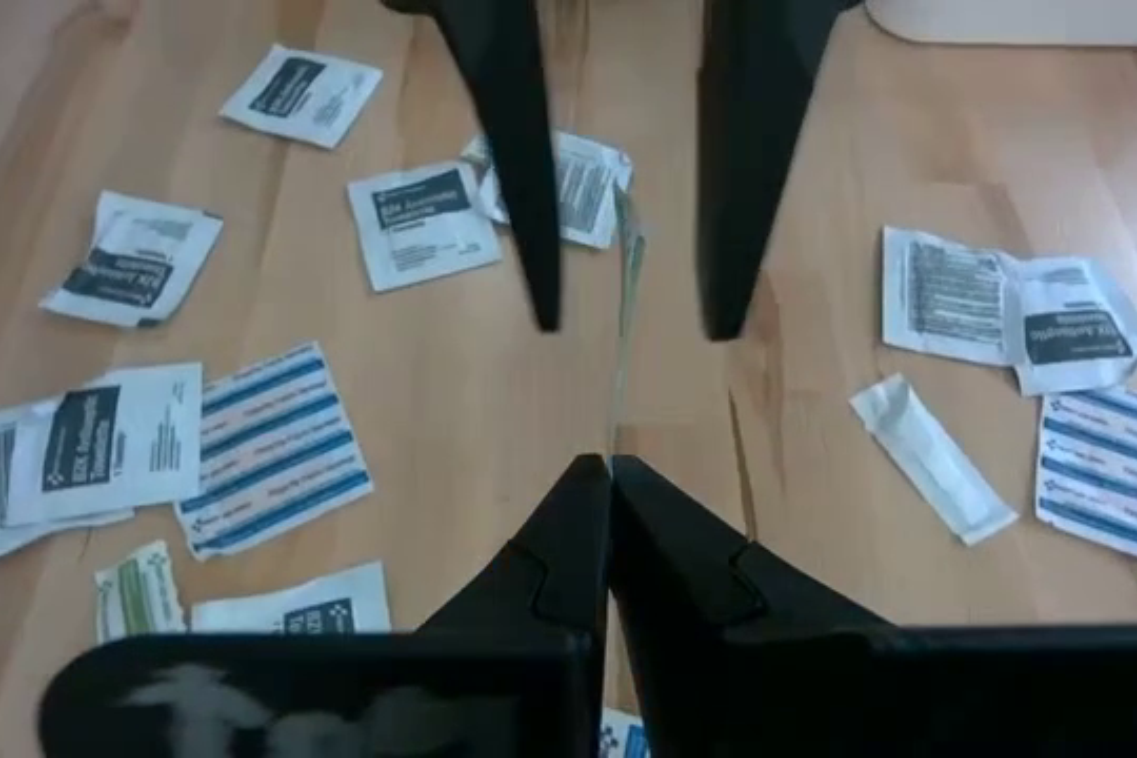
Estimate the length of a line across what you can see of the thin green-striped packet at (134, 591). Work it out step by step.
True span ≈ 2.3 cm
Opposite edges: (98, 597), (175, 585)
Apparent span = √((175 - 98)² + (597 - 585)²) = 78 px
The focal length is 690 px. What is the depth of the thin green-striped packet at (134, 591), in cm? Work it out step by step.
Depth = focal length × true span / apparent span = 690 × 2.3 / 78 = 20.3 cm
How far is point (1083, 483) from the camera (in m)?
0.226
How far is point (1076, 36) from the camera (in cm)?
32.2
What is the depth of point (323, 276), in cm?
26.0
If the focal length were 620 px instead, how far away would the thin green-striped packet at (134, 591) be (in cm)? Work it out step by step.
Depth = focal length × true span / apparent span = 620 × 2.3 / 78 = 18.3 cm
